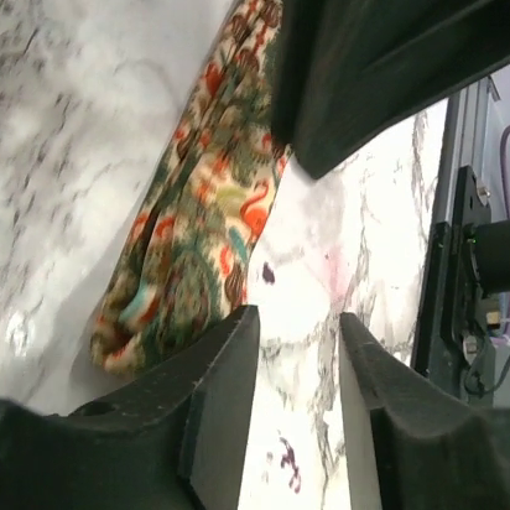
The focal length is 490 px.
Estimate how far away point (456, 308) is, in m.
0.38
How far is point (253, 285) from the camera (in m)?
0.21
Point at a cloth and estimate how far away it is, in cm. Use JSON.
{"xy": [180, 275], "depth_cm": 14.9}
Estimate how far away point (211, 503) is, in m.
0.09
